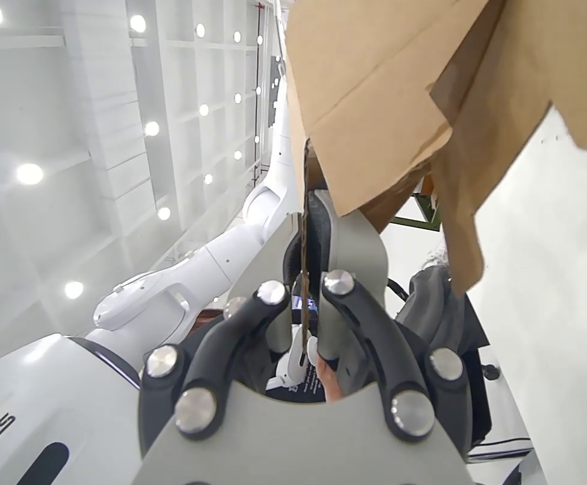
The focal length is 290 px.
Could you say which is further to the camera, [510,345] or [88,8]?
[88,8]

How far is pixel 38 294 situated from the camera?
3613 mm

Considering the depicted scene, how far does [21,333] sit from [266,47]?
596.5 centimetres

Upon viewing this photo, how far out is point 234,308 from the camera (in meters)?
0.09

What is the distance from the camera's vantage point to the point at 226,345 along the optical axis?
0.07m

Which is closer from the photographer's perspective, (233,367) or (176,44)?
(233,367)

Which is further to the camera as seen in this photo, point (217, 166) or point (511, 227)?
point (217, 166)

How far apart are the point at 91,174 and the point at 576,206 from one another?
4.65m

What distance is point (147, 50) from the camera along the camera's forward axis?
12.347 feet

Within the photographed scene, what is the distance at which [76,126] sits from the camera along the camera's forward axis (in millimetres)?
3470

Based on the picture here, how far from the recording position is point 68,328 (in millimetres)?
4028

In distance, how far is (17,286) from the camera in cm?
339.9

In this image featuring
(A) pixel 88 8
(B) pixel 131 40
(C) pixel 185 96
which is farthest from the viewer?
(C) pixel 185 96

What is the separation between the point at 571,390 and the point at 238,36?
20.727 ft

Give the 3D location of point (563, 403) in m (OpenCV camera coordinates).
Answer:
(0.231, 0.142, 0.222)

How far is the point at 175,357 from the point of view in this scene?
0.07 metres

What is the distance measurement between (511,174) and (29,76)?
14.378 ft

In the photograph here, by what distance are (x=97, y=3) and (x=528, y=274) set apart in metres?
4.76

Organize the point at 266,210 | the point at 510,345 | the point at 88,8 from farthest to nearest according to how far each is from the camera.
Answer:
the point at 88,8, the point at 266,210, the point at 510,345

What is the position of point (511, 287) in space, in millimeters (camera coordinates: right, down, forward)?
(253, 54, 309)

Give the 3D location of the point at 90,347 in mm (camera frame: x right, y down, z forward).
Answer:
(-258, 132, 392)

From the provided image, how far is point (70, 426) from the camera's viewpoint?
294mm

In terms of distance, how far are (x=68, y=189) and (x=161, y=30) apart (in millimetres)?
2430
